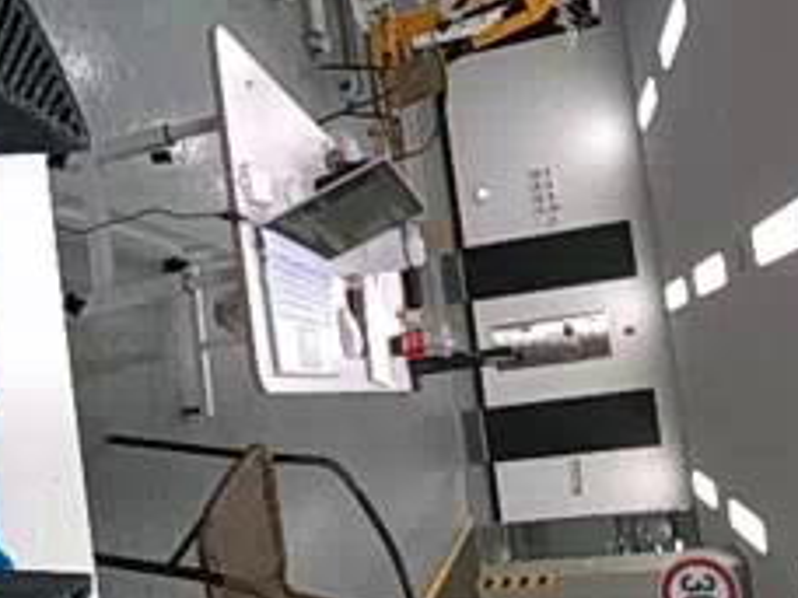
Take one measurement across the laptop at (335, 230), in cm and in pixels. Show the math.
True size ≈ 34.0 cm
Edges: (274, 352), (371, 162)
Size in the image = √((371 - 274)² + (352 - 162)²) = 213 px
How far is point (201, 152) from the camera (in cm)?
282.1
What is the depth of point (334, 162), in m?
1.737
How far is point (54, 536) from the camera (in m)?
0.564
